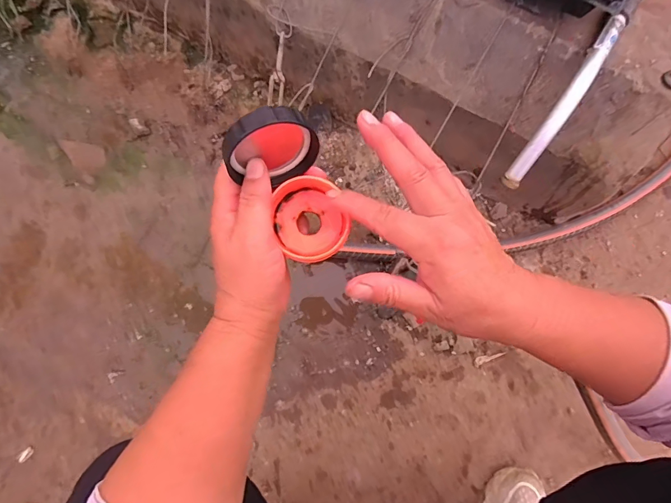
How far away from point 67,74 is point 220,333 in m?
0.782

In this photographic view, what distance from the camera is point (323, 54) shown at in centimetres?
60.8

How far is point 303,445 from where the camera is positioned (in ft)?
2.021

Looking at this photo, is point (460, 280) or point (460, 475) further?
point (460, 475)

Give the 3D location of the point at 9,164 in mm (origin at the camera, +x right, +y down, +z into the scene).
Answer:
(-591, -157, 730)

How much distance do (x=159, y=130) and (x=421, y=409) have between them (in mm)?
669

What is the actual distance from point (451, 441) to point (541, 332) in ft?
1.478

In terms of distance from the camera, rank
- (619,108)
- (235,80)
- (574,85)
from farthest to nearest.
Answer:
(235,80) → (619,108) → (574,85)

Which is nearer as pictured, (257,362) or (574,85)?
(257,362)

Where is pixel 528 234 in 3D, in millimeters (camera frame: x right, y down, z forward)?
(330, -29, 688)

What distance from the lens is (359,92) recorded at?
0.643m

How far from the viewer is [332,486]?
1.984ft

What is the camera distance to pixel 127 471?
236 mm

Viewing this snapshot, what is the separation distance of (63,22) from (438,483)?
1061 mm

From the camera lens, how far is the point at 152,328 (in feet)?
2.187

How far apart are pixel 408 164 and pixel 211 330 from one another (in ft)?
0.534

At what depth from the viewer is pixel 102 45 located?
2.575 ft

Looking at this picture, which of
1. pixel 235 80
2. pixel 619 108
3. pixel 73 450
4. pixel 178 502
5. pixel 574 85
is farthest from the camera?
pixel 235 80

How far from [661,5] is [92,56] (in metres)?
1.150

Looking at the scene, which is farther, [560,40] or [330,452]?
[330,452]

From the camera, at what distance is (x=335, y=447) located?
61.8cm

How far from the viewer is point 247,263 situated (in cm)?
25.2

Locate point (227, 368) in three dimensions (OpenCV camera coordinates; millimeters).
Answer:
(-68, 74, 254)
